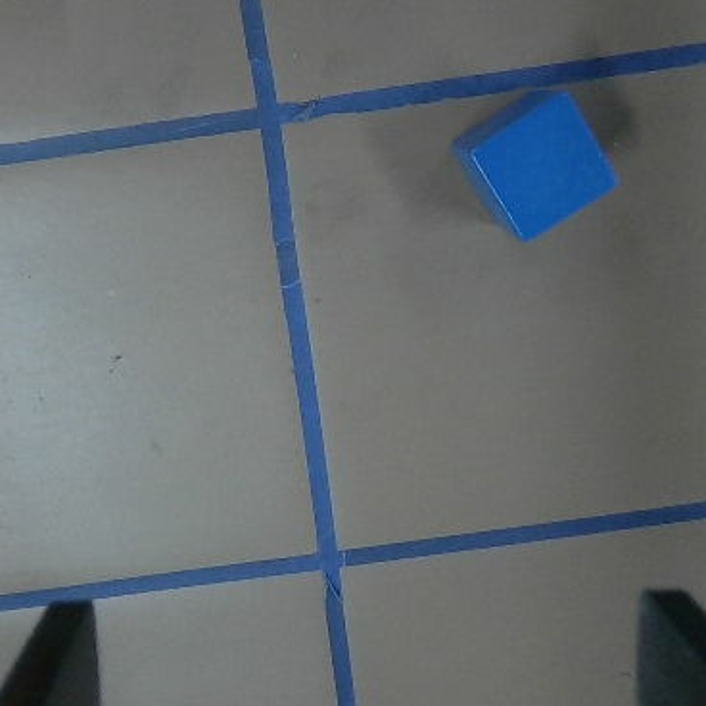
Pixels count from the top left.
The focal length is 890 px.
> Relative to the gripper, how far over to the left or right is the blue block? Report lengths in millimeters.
Right: 92 mm.
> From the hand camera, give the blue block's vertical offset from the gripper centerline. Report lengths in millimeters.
Up: 88 mm.
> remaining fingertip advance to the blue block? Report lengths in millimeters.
240 mm.
